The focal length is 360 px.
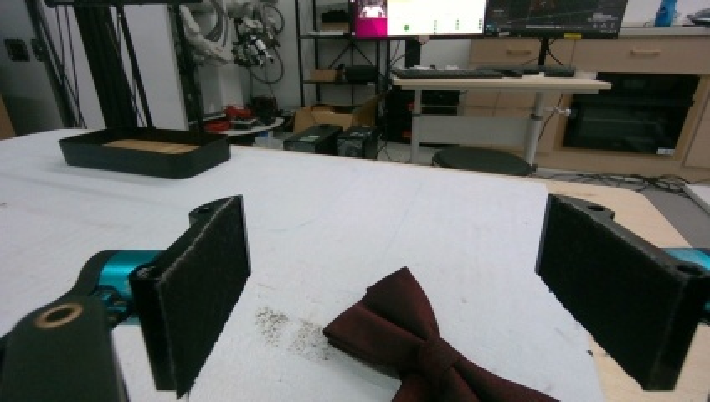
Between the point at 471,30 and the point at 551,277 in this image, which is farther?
the point at 471,30

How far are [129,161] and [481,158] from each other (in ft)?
3.50

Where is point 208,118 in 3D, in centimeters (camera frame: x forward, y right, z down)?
(299.8, -120.3, -69.1)

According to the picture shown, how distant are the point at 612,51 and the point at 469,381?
2.61 metres

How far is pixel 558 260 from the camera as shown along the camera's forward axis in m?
0.09

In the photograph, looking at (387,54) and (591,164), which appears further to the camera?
(387,54)

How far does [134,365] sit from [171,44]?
2752 millimetres

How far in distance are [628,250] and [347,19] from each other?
11.236 feet

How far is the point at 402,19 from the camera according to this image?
1.67 m

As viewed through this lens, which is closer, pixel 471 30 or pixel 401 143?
pixel 471 30

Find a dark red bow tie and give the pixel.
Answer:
(427, 352)

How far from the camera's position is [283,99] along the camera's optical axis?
12.008 ft

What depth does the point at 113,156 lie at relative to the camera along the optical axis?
424mm

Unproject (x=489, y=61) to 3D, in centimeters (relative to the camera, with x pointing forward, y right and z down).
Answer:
(234.9, 88.1, -91.2)

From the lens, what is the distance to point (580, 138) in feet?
7.78

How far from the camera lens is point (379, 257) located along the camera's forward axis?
0.873ft

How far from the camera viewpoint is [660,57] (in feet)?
6.63

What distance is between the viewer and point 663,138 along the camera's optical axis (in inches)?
86.92
